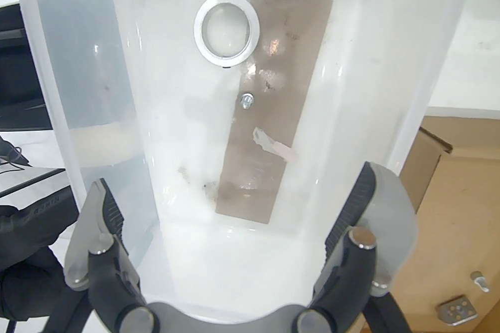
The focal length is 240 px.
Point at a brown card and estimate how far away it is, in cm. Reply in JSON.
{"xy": [290, 77], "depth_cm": 20.0}
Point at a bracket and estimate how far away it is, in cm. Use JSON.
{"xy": [457, 309], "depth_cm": 27.7}
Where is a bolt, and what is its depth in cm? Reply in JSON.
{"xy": [248, 100], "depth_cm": 21.3}
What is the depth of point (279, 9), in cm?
17.8
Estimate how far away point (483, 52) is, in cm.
17.1
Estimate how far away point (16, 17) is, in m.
0.523
